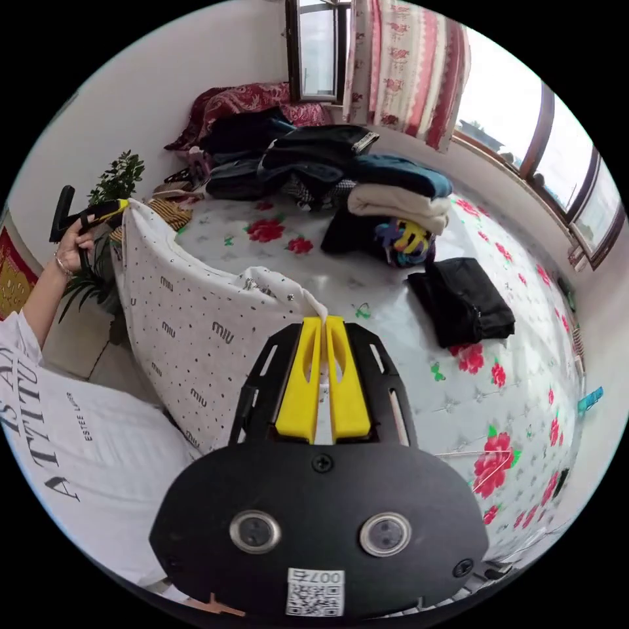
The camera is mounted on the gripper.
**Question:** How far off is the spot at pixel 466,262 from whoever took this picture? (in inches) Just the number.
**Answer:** 20.4

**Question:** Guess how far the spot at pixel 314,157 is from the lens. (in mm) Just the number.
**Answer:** 422

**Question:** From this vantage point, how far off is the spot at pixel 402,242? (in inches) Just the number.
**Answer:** 16.3

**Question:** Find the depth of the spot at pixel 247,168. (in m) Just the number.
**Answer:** 0.635

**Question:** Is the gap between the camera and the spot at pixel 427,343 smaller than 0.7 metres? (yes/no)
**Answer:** yes

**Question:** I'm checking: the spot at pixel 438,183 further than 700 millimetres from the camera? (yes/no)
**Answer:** no

